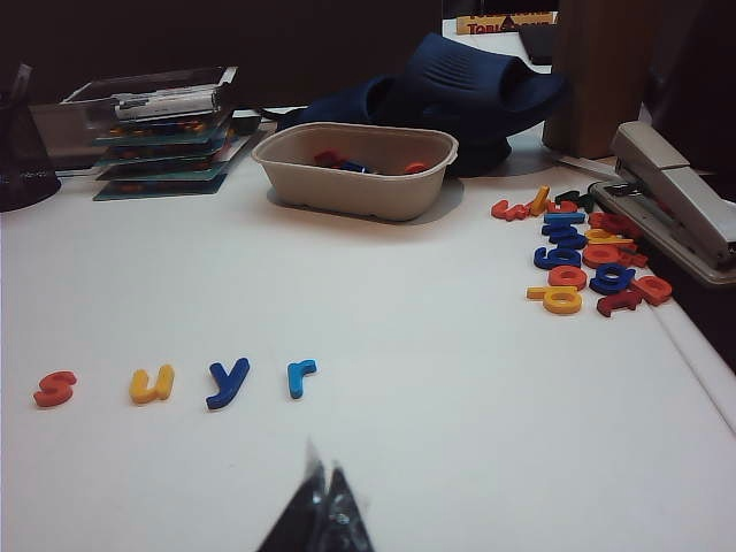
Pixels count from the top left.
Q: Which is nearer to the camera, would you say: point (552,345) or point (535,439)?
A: Point (535,439)
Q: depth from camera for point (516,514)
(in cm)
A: 22.8 cm
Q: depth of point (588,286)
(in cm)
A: 36.2 cm
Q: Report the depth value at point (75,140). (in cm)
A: 64.0 cm
